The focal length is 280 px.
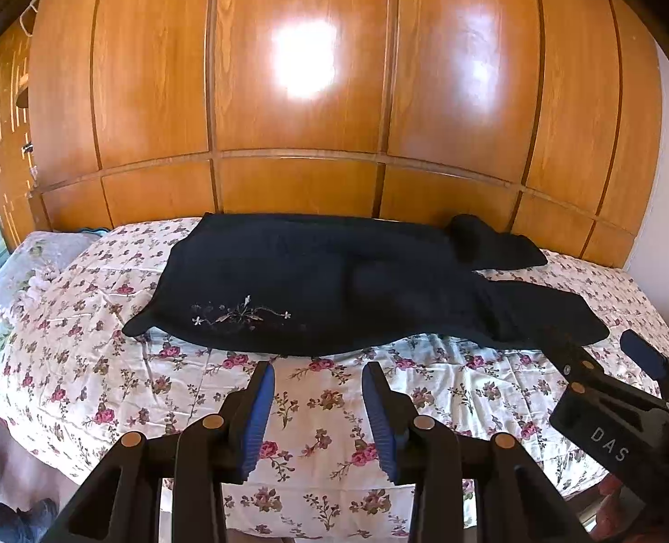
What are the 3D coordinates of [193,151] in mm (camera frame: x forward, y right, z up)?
(562, -327, 293)

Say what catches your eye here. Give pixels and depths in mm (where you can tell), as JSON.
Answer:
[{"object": "floral bed sheet", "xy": [324, 413], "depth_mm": 249}, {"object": "pale pillow", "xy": [36, 257]}, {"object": "glossy wooden panelled wardrobe", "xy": [301, 112], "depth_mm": 527}]

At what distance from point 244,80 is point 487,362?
2.203ft

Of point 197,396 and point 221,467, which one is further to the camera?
point 197,396

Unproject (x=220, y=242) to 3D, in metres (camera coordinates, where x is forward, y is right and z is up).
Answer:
(0.478, -0.204, 0.056)

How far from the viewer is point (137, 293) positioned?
14.84 inches

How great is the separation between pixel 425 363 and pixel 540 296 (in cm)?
32.0

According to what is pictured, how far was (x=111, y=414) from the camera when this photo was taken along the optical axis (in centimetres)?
20.5

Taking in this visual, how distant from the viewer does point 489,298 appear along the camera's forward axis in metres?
0.406

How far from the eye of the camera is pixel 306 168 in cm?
60.0

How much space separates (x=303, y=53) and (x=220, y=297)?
0.505 m

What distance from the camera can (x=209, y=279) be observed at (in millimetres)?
409

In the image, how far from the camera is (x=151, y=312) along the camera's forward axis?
315 mm

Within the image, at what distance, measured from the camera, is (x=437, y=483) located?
1.99 inches

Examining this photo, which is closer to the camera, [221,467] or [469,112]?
[221,467]

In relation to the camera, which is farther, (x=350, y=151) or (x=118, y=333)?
(x=350, y=151)

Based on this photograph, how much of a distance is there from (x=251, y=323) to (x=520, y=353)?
1.224ft

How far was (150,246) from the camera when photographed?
0.500 meters
